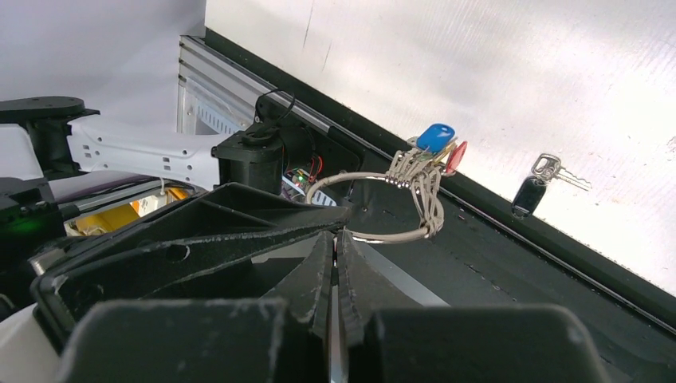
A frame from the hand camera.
the spot at <469, 256> / the spot at <491, 136> distance (cm): 14.9
the spot at <64, 38> z-depth (cm): 48.2
direct distance the spot at <317, 157>–the spot at <632, 266> (cm): 37.4
the spot at <632, 266> distance from lens (cm): 32.0
